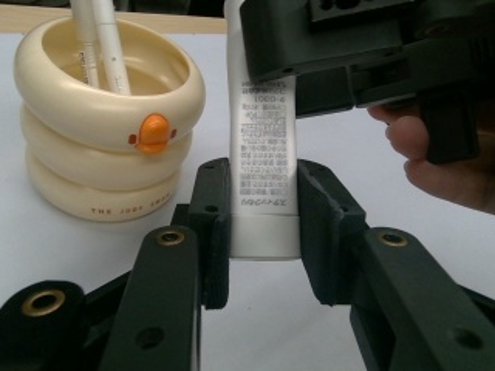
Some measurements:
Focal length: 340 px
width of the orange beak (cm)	1.5
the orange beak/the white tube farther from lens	orange beak
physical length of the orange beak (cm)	2.0
